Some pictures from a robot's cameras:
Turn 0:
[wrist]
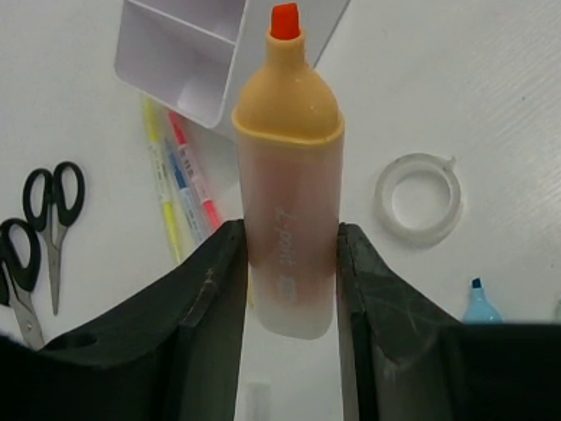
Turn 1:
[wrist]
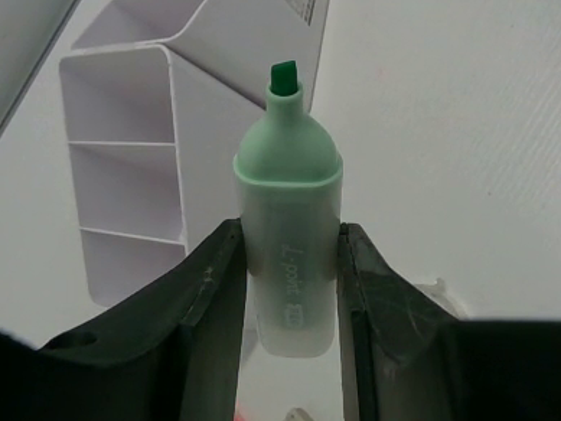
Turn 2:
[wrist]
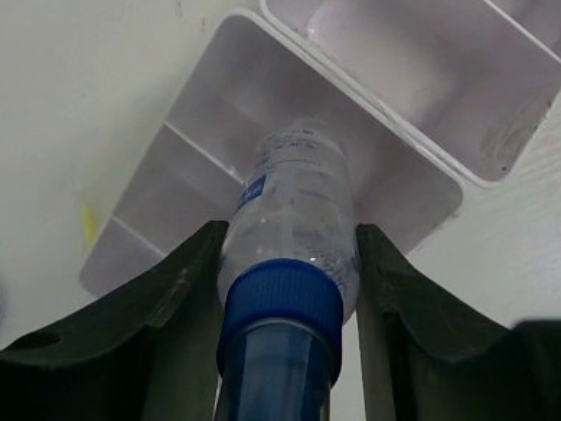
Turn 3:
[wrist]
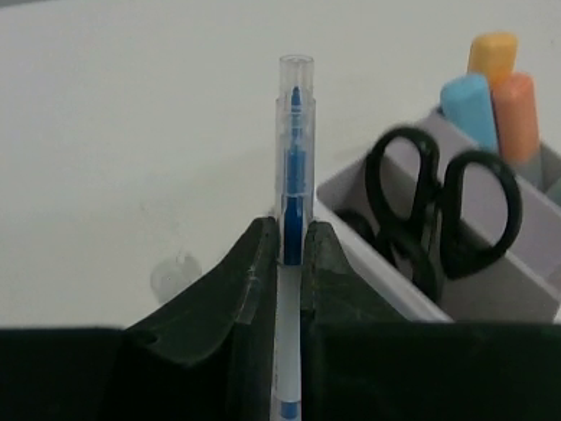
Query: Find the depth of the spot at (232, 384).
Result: 7.5 centimeters
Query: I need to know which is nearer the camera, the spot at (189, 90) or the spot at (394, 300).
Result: the spot at (394, 300)
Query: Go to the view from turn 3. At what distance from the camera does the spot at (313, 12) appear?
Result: 41.1 centimeters
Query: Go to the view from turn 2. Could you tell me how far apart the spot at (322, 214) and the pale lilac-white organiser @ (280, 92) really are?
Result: 6.9 centimeters
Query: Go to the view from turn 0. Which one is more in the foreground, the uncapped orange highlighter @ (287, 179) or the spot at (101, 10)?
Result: the uncapped orange highlighter @ (287, 179)
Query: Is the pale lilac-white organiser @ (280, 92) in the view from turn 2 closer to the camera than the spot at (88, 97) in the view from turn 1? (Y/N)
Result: Y
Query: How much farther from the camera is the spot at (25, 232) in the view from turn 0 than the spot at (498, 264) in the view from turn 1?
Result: 15.6 centimeters
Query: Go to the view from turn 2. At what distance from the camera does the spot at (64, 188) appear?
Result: 32.6 centimeters
